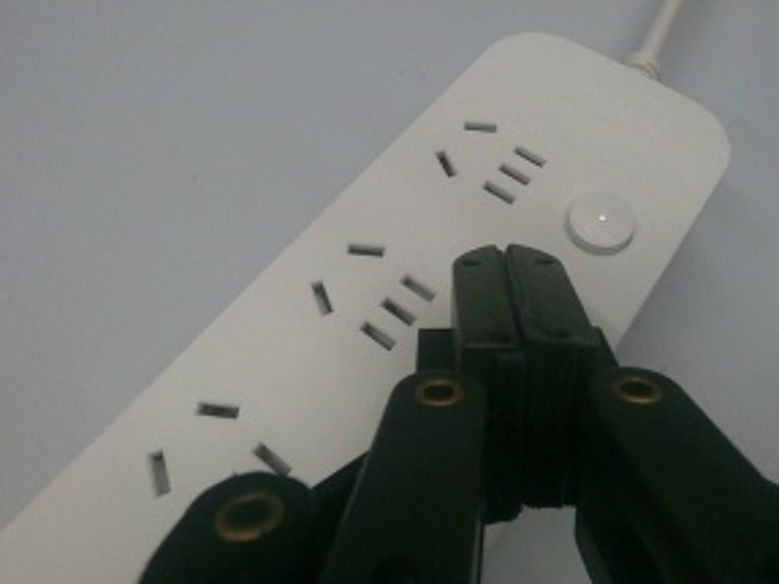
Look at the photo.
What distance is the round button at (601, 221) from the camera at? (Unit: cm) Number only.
12.6
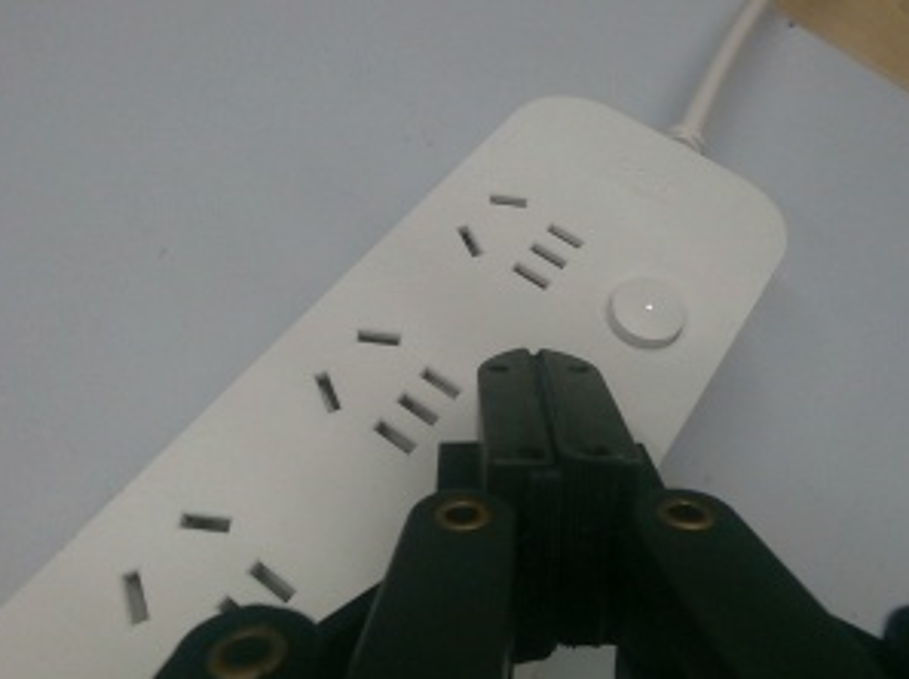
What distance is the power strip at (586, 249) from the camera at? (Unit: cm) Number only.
13.2
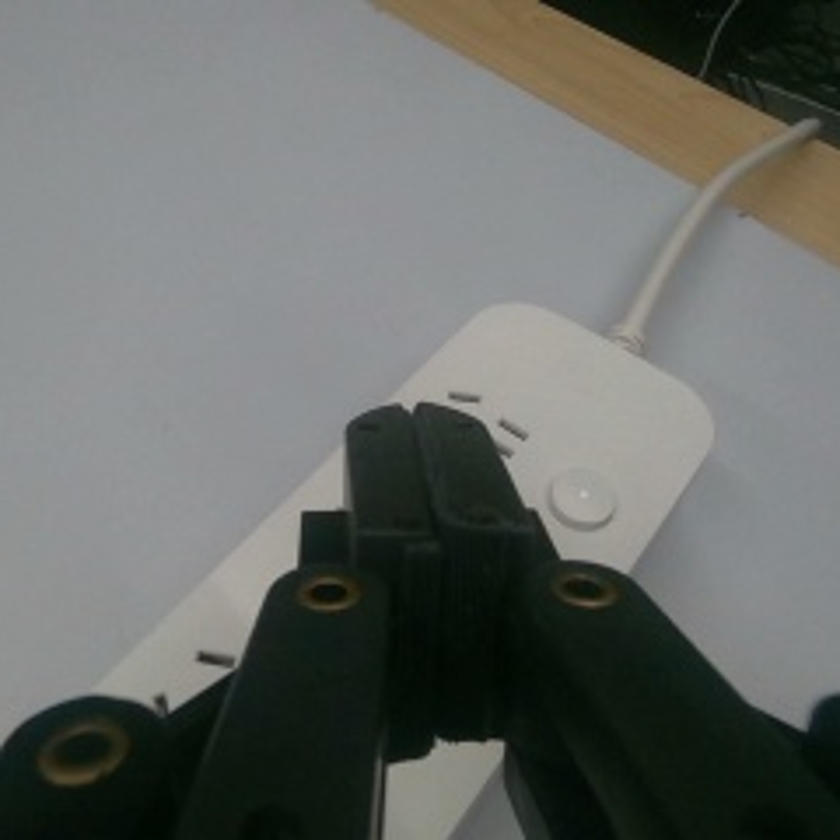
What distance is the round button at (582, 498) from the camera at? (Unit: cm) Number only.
16.7
